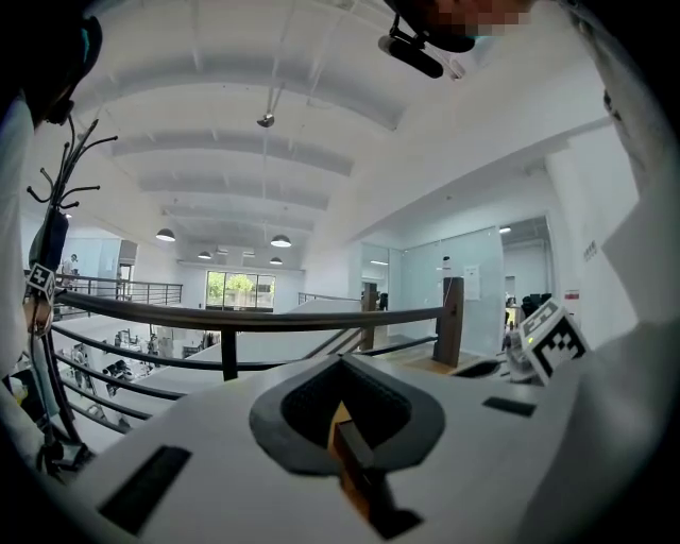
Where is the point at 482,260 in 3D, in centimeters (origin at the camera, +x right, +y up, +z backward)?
(287.0, 23.6, -263.6)

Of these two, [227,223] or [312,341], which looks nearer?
[312,341]

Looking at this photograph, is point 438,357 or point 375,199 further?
point 375,199

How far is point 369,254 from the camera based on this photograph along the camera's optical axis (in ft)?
15.374

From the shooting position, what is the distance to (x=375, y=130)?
214.3 cm

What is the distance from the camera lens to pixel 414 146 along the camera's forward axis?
170.4 cm

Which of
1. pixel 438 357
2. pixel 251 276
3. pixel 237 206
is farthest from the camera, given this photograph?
pixel 251 276

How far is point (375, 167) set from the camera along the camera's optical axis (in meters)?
2.566

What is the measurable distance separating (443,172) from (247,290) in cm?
729.8

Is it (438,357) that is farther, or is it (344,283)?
(344,283)

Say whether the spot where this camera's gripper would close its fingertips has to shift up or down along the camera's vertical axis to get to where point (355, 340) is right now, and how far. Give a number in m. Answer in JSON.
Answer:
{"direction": "down", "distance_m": 1.163}

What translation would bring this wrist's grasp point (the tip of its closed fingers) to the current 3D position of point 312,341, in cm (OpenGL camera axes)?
(-46.2, -105.2, -231.3)

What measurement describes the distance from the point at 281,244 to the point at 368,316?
3891mm

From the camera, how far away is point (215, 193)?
3.580 m

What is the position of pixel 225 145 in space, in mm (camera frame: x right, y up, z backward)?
(-2397, 2650, -2368)

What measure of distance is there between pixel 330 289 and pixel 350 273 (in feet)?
3.577

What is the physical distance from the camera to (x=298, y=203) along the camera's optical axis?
4522mm

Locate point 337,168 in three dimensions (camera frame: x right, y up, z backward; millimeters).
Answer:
(-93, 2411, -3334)

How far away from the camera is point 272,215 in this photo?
17.457 feet

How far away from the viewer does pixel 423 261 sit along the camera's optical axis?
4.014m

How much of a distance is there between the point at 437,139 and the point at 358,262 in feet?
10.025

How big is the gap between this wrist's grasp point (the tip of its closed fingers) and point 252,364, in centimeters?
78.3

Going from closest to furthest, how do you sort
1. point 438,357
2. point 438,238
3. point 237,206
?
point 438,357 → point 438,238 → point 237,206

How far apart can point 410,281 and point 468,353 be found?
7.757ft

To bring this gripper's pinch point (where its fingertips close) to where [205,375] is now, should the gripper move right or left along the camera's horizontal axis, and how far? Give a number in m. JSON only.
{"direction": "left", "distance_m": 1.327}

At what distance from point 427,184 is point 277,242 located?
370.3cm

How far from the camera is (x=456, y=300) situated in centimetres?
137.2
